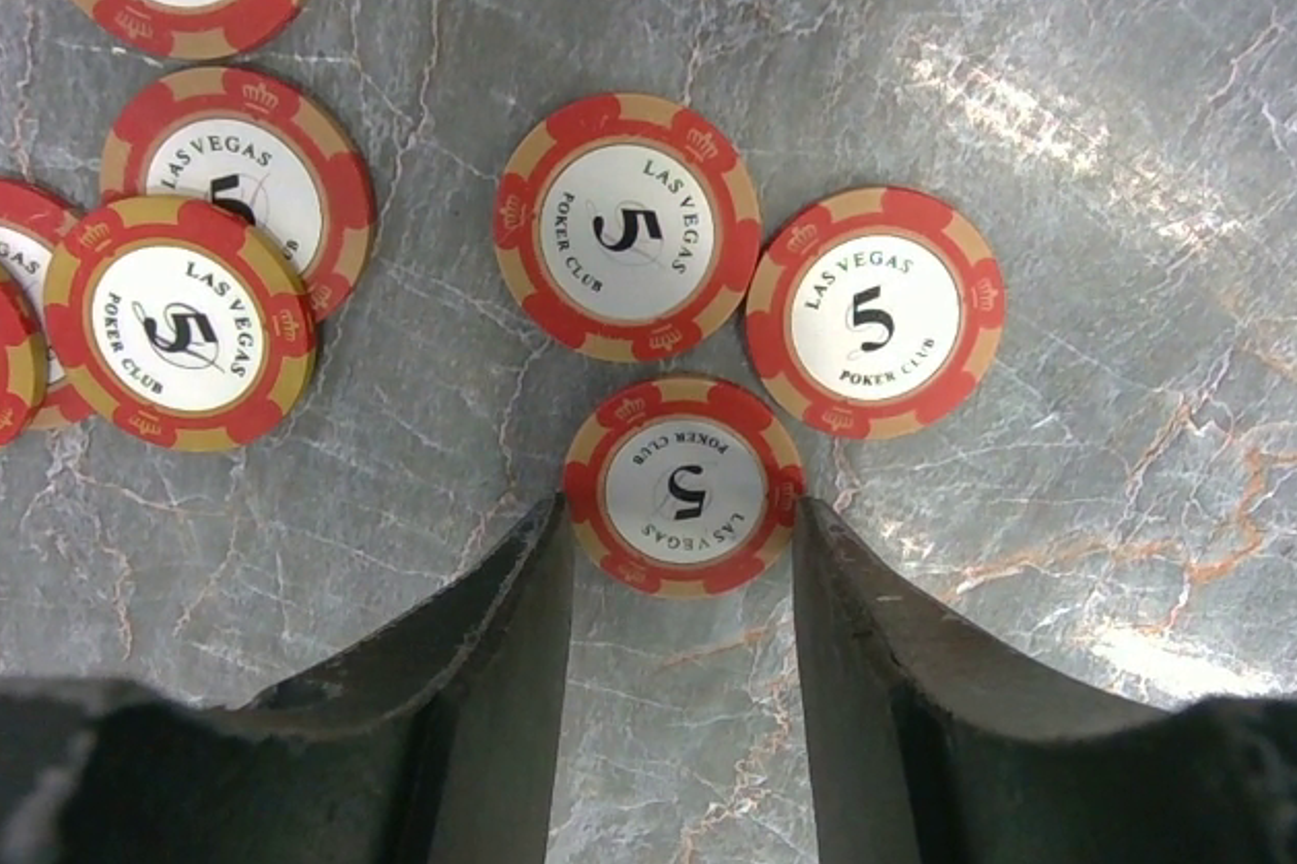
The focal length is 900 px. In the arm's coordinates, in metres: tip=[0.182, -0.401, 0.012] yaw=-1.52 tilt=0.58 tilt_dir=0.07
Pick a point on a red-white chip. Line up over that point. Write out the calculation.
Red-white chip: at (685, 469)
Going straight down, the gripper lands at: (684, 515)
Error right in the picture ~ -0.001 m
Error up in the picture ~ 0.008 m
Picture right, in the arm's axes = (cos(yaw), sin(yaw)) = (cos(-1.52), sin(-1.52)) = (0.051, -0.999)
Picture up, in the arm's axes = (-sin(yaw), cos(yaw)) = (0.999, 0.051)
Move = error right * picture right + error up * picture up = -0.001 * (0.051, -0.999) + 0.008 * (0.999, 0.051) = (0.008, 0.001) m
Target = tip + move = (0.182, -0.401) + (0.008, 0.001) = (0.190, -0.400) m
Length of the move = sqrt(0.008**2 + 0.001**2) = 0.008 m
Lined up already (within 0.02 m)? 0.008 < 0.02, so yes
